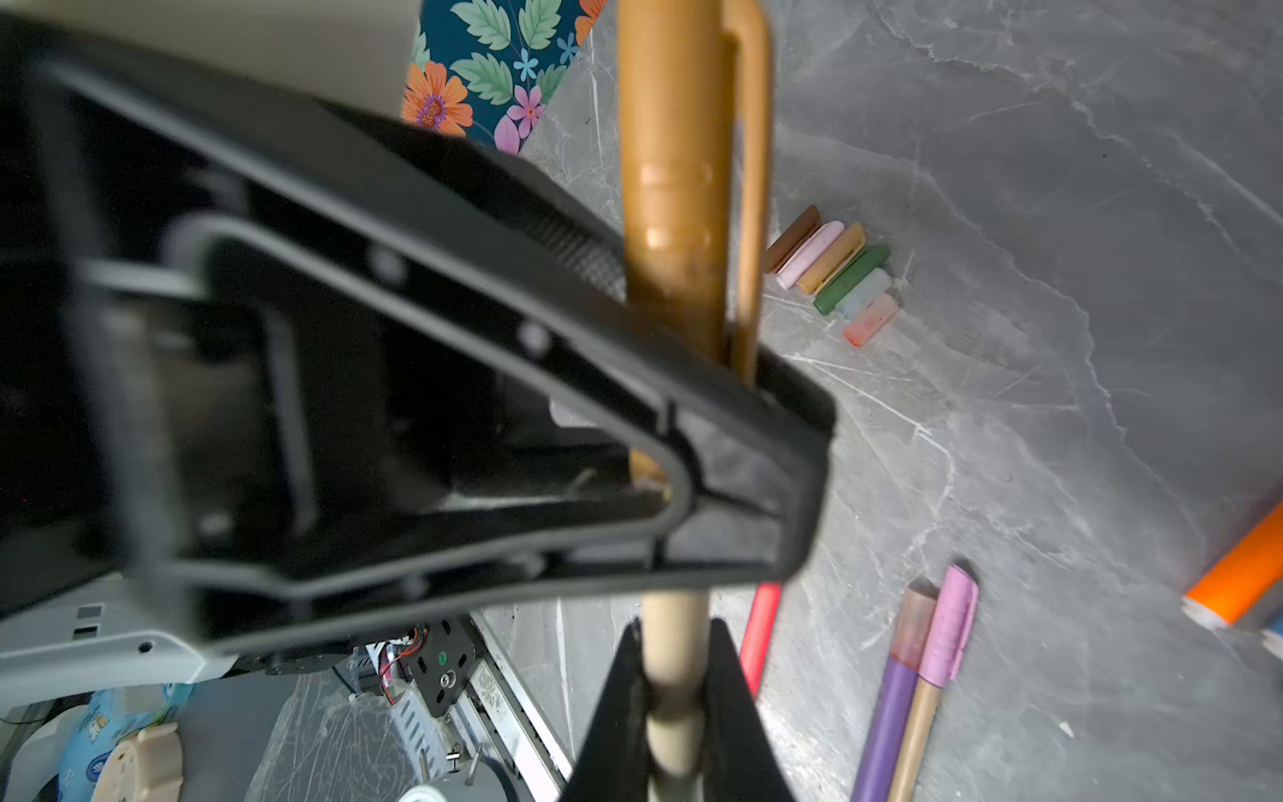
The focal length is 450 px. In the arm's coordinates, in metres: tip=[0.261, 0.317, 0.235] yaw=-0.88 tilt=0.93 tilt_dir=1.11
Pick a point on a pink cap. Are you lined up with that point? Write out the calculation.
Pink cap: pixel (959, 594)
Where the gripper would land if lowered vertically: (838, 589)
Gap right in the image ≈ 0.063 m
Gap up in the image ≈ -0.002 m
Image right, in the arm's axes = (cos(yaw), sin(yaw)) = (cos(-0.88), sin(-0.88)) = (0.637, -0.771)
Image up, in the arm's axes = (-sin(yaw), cos(yaw)) = (0.771, 0.637)
Move = gap right * image right + gap up * image up = 0.063 * (0.637, -0.771) + (-0.002) * (0.771, 0.637) = (0.039, -0.050) m
Target = tip + move = (0.261, 0.317) + (0.039, -0.050) = (0.300, 0.267) m
Length of the move = sqrt(0.039^2 + (-0.050)^2) = 0.063 m
Lined up (within 0.02 m)? 0.063 >= 0.02, so no
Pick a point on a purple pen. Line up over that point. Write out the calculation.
Purple pen: pixel (875, 772)
Where the gripper would land if lowered vertically: (838, 589)
Gap right in the image ≈ 0.009 m
Gap up in the image ≈ -0.084 m
Image right, in the arm's axes = (cos(yaw), sin(yaw)) = (cos(-0.88), sin(-0.88)) = (0.637, -0.771)
Image up, in the arm's axes = (-sin(yaw), cos(yaw)) = (0.771, 0.637)
Move = gap right * image right + gap up * image up = 0.009 * (0.637, -0.771) + (-0.084) * (0.771, 0.637) = (-0.059, -0.060) m
Target = tip + move = (0.261, 0.317) + (-0.059, -0.060) = (0.202, 0.257) m
Length of the move = sqrt((-0.059)^2 + (-0.060)^2) = 0.084 m
Lined up to begin with (within 0.02 m)? 0.084 >= 0.02, so no
